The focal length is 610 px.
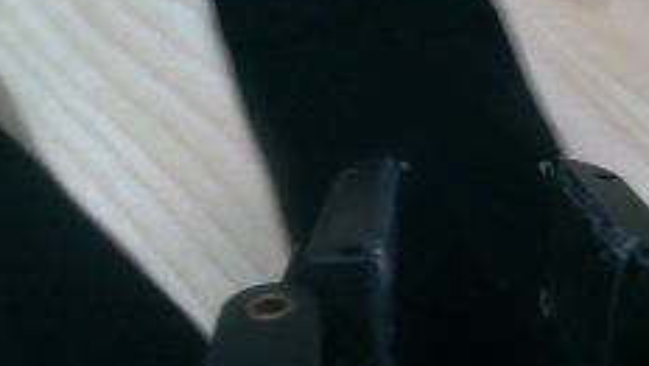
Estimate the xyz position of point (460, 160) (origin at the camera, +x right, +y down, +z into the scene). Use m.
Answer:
(0.035, -0.006, 0.151)

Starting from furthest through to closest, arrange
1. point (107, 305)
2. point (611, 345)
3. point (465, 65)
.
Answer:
1. point (465, 65)
2. point (107, 305)
3. point (611, 345)

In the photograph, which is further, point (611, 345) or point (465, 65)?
point (465, 65)

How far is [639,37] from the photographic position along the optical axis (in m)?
0.167

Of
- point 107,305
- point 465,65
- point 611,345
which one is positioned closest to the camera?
point 611,345

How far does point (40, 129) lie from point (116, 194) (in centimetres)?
2.3

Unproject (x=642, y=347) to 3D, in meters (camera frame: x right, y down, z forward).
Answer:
(0.038, 0.020, 0.069)

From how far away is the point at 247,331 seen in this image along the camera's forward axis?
6.8 cm

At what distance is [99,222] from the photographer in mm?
146

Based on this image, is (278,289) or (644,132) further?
(644,132)

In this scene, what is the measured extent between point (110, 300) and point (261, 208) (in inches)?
1.49

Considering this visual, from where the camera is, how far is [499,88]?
0.159 m

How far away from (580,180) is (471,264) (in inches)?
2.10

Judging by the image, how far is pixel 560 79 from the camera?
0.162 metres

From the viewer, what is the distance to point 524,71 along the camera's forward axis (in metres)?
0.162

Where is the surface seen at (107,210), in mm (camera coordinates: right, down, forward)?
(-48, 6, 146)

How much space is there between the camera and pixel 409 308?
132 mm

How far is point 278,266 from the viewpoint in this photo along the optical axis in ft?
0.473

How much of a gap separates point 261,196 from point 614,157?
9.4cm

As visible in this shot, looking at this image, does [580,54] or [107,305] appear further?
[580,54]

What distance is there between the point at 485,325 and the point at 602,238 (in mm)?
63

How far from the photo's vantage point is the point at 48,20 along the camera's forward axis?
159 millimetres

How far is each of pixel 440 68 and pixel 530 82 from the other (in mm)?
25
